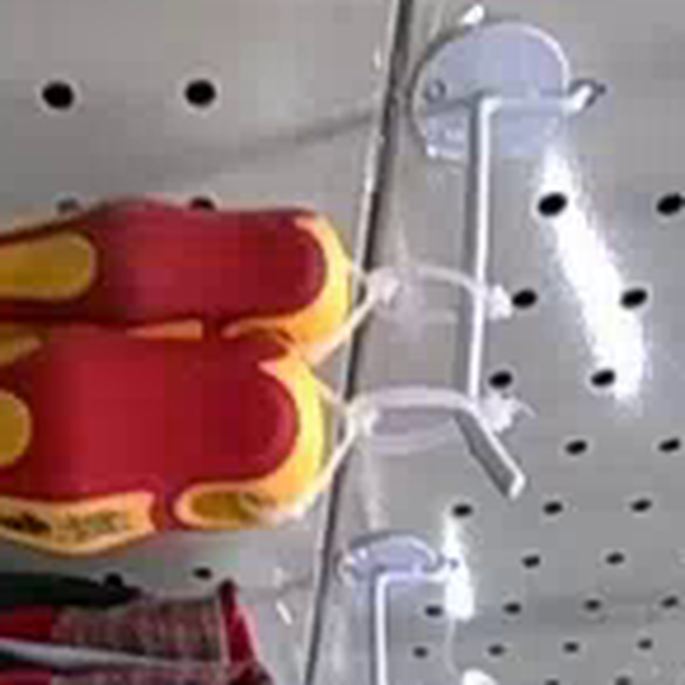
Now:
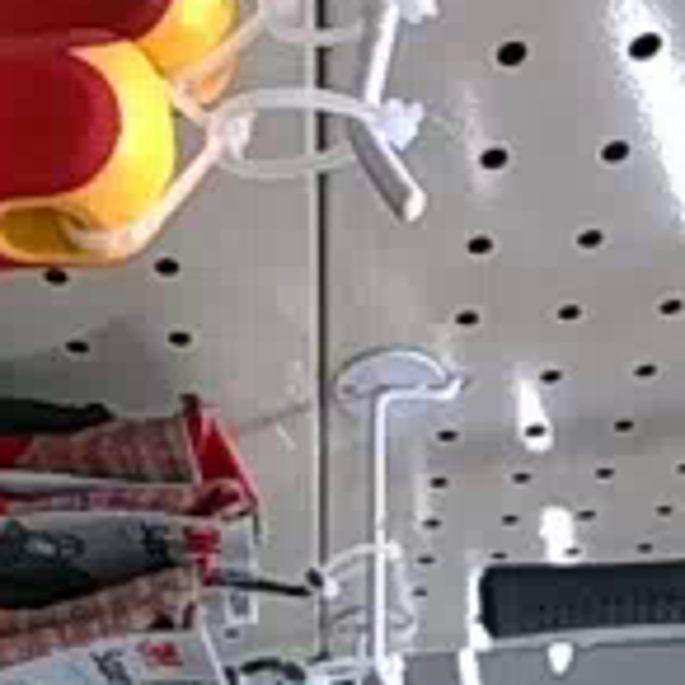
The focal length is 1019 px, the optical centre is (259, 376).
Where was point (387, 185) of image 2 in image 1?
[492, 466]
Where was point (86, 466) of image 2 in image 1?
[121, 643]
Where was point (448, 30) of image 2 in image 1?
hidden
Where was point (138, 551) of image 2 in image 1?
out of view
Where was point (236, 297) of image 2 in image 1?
hidden
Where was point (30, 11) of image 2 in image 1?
[196, 307]
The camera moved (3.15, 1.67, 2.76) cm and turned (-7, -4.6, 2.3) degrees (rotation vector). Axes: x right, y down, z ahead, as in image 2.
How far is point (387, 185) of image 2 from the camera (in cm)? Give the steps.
In image 1: (492, 466)
Lens distortion: small
Without the rotation = (492, 466) rotated by (7, 4.6, -2.3) degrees = (580, 331)
Disparity in x = 580 − 387 = 193 px
Pixels from centre = 580 − 259 = 321 px
Depth = (focal length × move right − pixels from centre × move ahead) / disparity = (1019 × 3.15 − 321 × 2.76) / 193 = (3209.85 − 885.96) / 193 = 2323.89 / 193 = 12.0 cm
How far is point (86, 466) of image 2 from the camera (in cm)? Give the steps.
In image 1: (121, 643)
Lens distortion: small
Without the rotation = (121, 643) rotated by (7, 4.6, -2.3) degrees = (214, 516)
Disparity in x = 214 − 86 = 128 px
Pixels from centre = 214 − 259 = -45 px
Depth = (focal length × move right − pixels from centre × move ahead) / disparity = (1019 × 3.15 − (-45) × 2.76) / 128 = (3209.85 − (-124.2)) / 128 = 3334.05 / 128 = 26.0 cm
